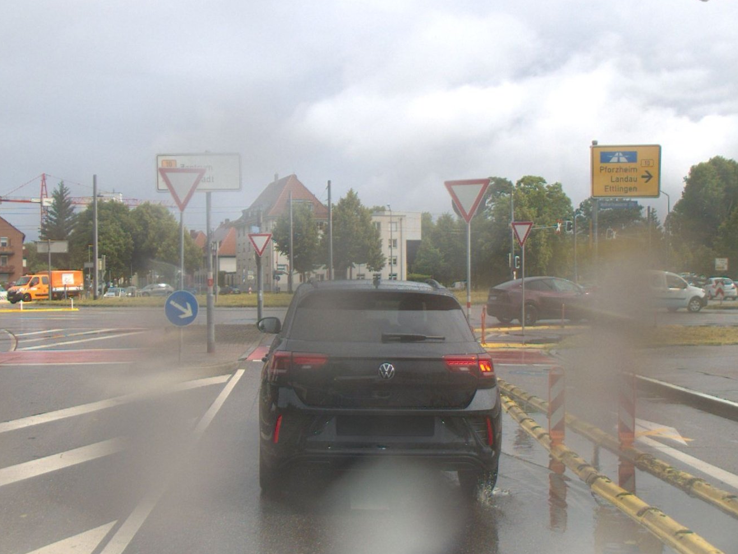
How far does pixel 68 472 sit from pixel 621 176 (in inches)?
611

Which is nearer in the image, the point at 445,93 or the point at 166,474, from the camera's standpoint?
the point at 166,474

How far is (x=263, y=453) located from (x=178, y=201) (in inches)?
392

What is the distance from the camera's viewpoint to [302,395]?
6100mm

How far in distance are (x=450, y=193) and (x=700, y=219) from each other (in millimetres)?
6866

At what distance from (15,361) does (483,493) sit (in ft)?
50.3

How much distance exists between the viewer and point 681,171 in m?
19.9

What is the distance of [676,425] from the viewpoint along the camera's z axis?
407 inches

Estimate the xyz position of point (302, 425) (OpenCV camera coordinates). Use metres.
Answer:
(-0.44, 0.95, 6.03)

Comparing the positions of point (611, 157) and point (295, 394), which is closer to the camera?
point (295, 394)

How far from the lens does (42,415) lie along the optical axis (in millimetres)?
10665

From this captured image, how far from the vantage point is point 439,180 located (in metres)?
15.9

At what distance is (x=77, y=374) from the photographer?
607 inches

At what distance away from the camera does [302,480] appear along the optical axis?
5966mm

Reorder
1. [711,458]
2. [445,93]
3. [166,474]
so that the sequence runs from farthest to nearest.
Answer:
1. [445,93]
2. [711,458]
3. [166,474]

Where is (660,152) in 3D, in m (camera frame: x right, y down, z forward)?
(6.33, -2.58, 20.05)

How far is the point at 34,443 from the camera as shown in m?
8.74

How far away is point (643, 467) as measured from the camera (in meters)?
8.38

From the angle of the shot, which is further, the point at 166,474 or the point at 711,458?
the point at 711,458

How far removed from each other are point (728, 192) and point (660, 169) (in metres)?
1.46

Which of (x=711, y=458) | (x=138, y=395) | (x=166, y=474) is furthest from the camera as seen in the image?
(x=138, y=395)

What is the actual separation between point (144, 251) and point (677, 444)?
9.49 meters

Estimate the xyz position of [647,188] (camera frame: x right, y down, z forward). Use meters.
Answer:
(6.07, -1.84, 20.10)
